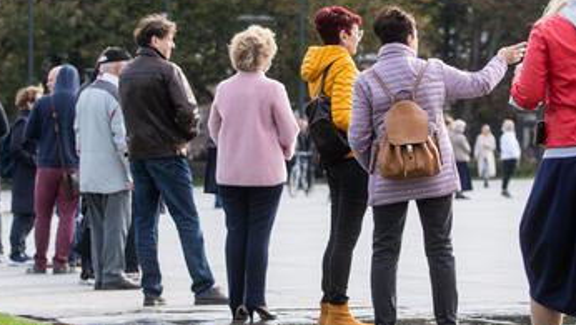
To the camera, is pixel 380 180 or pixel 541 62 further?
pixel 380 180

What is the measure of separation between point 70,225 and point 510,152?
32751 millimetres

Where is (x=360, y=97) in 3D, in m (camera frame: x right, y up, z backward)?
(0.40, 0.36, -13.76)

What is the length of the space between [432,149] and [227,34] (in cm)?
6085

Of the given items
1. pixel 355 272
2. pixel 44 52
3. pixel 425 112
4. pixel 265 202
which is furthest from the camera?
pixel 44 52

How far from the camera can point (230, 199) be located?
15949 millimetres

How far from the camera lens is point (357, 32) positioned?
15.1 meters

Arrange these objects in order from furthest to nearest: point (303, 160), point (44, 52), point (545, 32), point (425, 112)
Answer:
point (44, 52) > point (303, 160) > point (425, 112) > point (545, 32)

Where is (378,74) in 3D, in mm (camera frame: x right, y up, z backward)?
(495, 481, -13632)

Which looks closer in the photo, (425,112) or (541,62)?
(541,62)

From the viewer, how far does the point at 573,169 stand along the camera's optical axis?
10.9m

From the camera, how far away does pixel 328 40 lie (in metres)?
15.0

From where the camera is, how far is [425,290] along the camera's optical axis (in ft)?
63.5

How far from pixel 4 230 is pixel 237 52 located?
18.6 m

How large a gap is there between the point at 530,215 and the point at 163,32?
24.1 feet

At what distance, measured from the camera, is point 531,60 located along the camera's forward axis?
36.0 feet

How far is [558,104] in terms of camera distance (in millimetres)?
11002

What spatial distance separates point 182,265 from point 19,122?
7.20 feet

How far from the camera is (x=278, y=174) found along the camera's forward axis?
1598 centimetres

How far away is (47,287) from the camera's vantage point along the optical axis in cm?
2074

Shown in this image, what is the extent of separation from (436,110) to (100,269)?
22.7 feet

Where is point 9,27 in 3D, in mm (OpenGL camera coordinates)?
(-7912, 3826, -70948)
